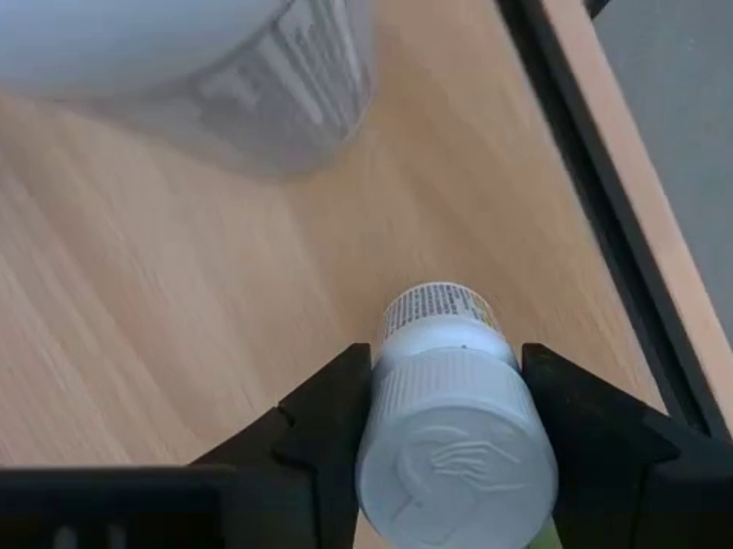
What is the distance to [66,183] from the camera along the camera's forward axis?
0.513 feet

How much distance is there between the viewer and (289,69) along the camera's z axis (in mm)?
74

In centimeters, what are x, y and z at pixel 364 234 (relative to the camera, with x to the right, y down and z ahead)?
(0.0, -1.2, 15.1)

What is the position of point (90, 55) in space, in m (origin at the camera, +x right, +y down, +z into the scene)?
(-0.029, -0.023, 0.055)

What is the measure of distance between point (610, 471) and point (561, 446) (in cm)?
1.5

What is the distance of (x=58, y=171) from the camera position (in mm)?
156

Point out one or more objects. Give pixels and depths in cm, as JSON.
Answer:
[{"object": "small white bottle", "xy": [452, 430], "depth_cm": 7.3}]

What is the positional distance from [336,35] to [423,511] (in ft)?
0.256

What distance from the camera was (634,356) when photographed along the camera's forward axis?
0.147 meters

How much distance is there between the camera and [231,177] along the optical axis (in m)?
0.153

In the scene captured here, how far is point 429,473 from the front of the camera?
0.074 m

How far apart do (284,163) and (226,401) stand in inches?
3.02

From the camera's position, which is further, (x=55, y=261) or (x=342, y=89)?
(x=55, y=261)

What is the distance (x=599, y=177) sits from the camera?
0.150 m

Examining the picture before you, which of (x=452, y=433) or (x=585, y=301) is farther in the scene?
(x=585, y=301)

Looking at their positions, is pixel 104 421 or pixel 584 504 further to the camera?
pixel 104 421

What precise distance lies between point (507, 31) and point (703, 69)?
80.1 centimetres

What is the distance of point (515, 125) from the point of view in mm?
143
